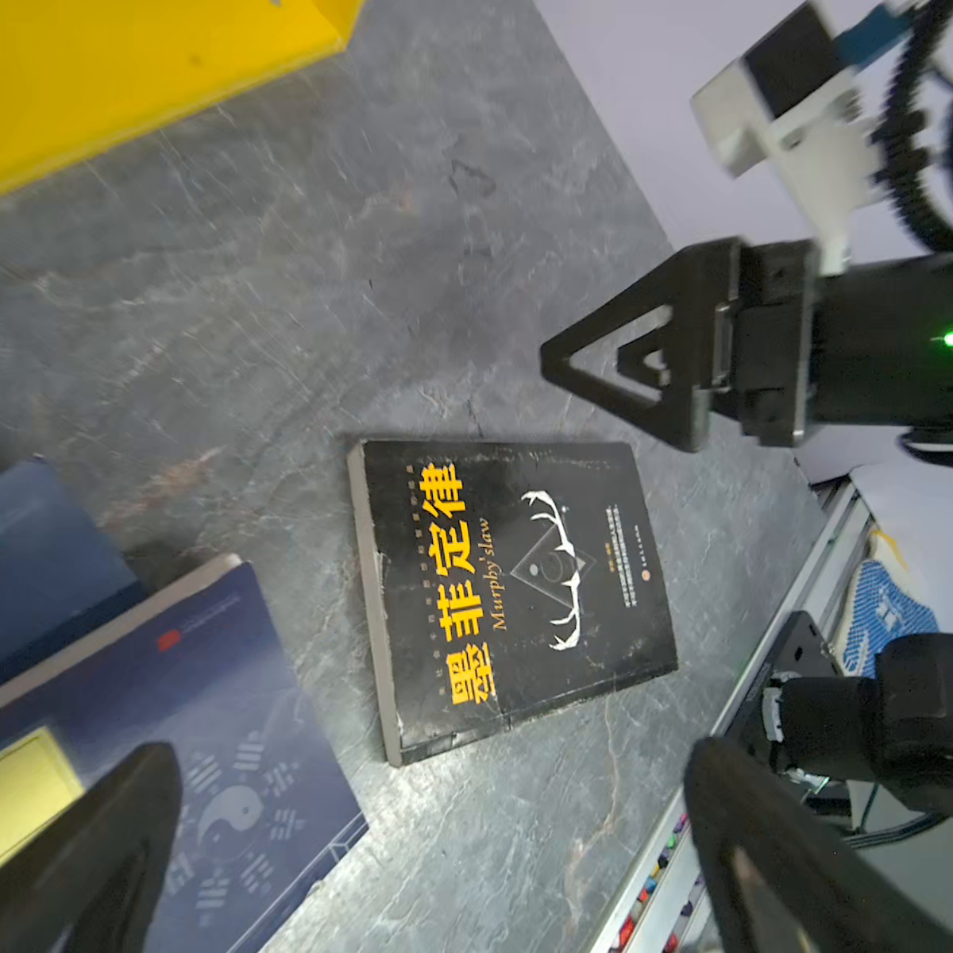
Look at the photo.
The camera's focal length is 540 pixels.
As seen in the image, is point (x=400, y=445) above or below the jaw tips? above
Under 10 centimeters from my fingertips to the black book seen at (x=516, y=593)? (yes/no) no
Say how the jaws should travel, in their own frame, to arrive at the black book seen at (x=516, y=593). 5.7 centimeters right, then 10.6 centimeters down, then 17.9 centimeters forward
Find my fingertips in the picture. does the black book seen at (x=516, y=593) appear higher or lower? higher
